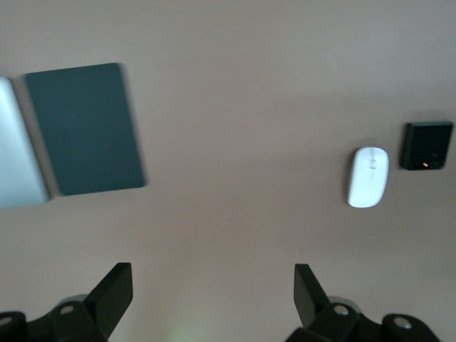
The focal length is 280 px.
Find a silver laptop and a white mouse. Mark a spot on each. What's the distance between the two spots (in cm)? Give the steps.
Silver laptop: at (23, 188), depth ≈ 47.3 cm
White mouse: at (369, 172), depth ≈ 47.2 cm
Offset in the image plane ≈ 59.8 cm
Depth offset = 47.3 - 47.2 = 0.1 cm
Total distance = sqrt(offset in the image plane^2 + depth offset^2) = sqrt(59.8^2 + 0.1^2) = 59.8 cm
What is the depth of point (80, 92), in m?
0.436
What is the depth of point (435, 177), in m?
0.505
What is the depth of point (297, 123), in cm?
46.6
